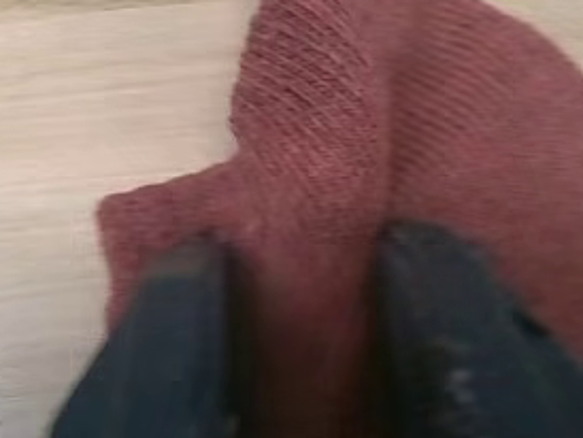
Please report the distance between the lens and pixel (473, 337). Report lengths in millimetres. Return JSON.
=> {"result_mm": 78}
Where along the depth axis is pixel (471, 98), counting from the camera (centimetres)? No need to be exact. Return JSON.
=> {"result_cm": 12}
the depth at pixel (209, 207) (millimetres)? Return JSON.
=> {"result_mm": 107}
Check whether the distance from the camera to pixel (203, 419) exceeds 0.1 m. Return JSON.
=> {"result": false}
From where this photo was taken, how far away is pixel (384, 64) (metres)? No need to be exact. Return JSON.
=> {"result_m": 0.12}
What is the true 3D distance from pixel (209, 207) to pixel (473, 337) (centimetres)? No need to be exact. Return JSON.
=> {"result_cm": 4}
